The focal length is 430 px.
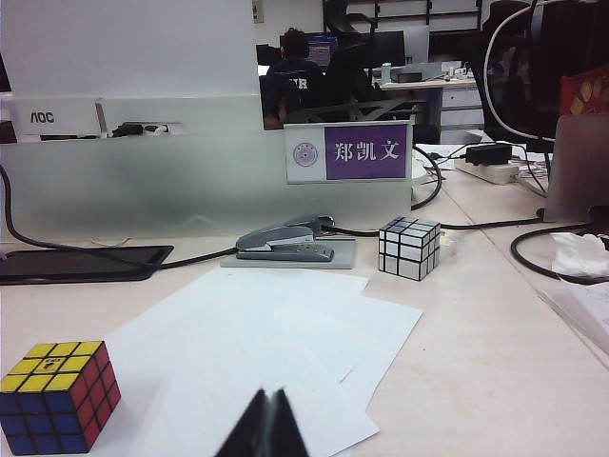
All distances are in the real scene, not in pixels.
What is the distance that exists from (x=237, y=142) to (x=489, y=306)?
0.411 metres

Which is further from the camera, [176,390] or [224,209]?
[224,209]

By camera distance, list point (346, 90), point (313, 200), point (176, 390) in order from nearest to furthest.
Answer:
point (176, 390), point (313, 200), point (346, 90)

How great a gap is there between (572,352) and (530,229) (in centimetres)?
30.3

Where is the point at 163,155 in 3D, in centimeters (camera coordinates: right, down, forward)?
(-22.6, -11.0, 66.8)

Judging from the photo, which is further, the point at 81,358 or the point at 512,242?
the point at 512,242

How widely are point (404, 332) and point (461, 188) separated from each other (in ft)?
1.693

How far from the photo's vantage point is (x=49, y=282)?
0.585m

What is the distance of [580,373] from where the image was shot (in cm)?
36.2

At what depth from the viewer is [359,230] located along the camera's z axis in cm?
69.0

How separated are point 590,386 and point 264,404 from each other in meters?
0.263

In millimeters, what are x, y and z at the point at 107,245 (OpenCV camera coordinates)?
(-325, 29, 695)

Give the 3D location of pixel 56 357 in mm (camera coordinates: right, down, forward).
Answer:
(-194, 99, 332)

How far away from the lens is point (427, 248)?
0.524 meters

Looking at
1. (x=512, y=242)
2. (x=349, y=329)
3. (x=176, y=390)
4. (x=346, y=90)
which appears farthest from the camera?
(x=346, y=90)

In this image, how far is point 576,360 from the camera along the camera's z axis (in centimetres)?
37.8

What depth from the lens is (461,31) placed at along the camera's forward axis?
744.5 cm

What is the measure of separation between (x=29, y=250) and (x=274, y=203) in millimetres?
388

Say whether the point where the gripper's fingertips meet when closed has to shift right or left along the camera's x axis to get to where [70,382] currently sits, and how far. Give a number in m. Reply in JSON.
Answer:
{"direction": "left", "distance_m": 0.157}

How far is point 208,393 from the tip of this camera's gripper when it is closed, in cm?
29.8

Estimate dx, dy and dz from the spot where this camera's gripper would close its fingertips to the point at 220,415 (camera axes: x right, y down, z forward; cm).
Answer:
(-6.2, 11.1, 24.6)

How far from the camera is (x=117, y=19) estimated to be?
75.2 cm

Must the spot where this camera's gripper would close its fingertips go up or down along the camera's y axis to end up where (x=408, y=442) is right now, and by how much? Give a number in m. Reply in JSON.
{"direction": "down", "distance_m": 0.115}

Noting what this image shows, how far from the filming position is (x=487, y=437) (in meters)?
0.308

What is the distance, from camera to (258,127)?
77.1 centimetres

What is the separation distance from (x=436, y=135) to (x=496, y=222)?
3107mm
